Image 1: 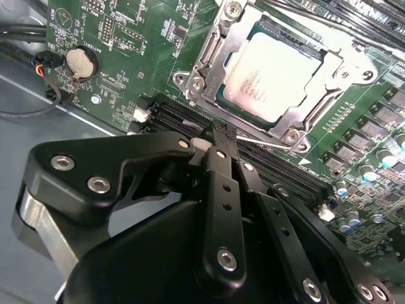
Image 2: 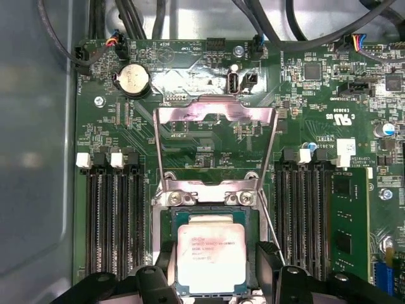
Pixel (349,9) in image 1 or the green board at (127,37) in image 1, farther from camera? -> green board at (127,37) in image 1
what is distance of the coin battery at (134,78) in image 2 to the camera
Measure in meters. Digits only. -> 0.165
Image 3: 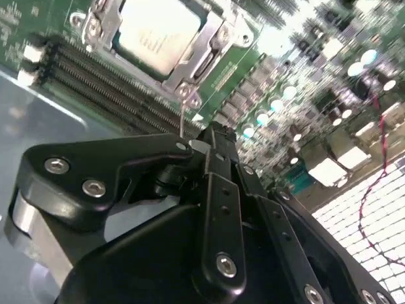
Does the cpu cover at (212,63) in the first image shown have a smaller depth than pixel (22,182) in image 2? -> nope
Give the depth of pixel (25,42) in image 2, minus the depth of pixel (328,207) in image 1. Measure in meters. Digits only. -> -0.052
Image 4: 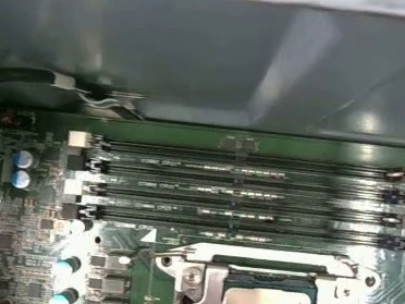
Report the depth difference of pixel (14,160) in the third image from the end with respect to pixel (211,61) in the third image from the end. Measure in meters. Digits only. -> -0.058
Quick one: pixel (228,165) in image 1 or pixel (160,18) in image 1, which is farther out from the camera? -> pixel (160,18) in image 1
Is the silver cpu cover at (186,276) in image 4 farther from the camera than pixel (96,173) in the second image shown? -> yep
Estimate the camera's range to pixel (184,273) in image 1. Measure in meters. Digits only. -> 0.062
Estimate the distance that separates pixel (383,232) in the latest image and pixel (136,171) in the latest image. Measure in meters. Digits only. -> 0.116
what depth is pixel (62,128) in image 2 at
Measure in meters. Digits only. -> 0.158
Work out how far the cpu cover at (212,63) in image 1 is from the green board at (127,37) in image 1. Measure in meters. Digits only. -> 0.058
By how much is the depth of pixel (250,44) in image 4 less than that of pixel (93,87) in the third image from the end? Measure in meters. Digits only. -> 0.067
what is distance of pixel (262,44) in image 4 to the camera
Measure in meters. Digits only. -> 0.101
